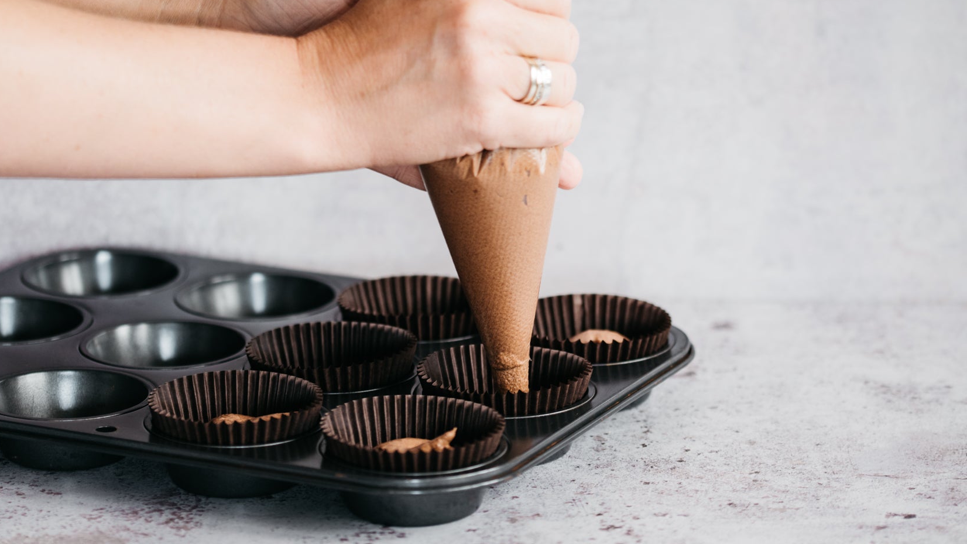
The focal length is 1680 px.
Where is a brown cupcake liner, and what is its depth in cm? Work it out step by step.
Pixel: (411, 421)
Endpoints: (322, 430), (502, 433)
Size in pixels = sqrt((502 - 322)^2 + (433 - 430)^2) = 180 px
Actual size ≈ 6.7 cm
Distance = focal length * actual size / size in pixels = 1680 * 6.7 / 180 = 62.5 cm
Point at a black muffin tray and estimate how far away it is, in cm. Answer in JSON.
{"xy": [111, 356], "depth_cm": 75.7}
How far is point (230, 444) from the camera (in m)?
0.610
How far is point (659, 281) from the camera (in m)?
0.902
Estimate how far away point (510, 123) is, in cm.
57.8
